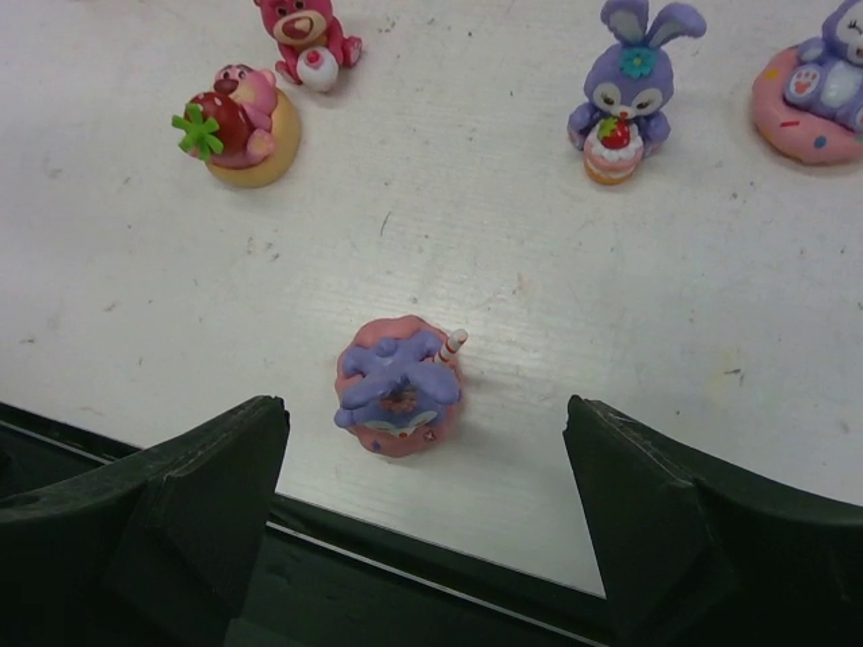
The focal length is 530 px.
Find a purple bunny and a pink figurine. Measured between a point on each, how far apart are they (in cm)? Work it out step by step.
Purple bunny: pixel (630, 80), depth ≈ 21.8 cm
Pink figurine: pixel (316, 47), depth ≈ 28.3 cm
Offset in the image plane ≈ 15.1 cm
Depth offset = 28.3 - 21.8 = 6.5 cm
Straight-line distance = sqrt(offset in the image plane^2 + depth offset^2) = sqrt(15.1^2 + 6.5^2) = 16.4 cm
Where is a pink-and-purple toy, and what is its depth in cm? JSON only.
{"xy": [807, 93], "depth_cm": 22.8}
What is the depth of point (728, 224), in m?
0.246
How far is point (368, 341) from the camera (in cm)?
24.0
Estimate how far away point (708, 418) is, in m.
0.228
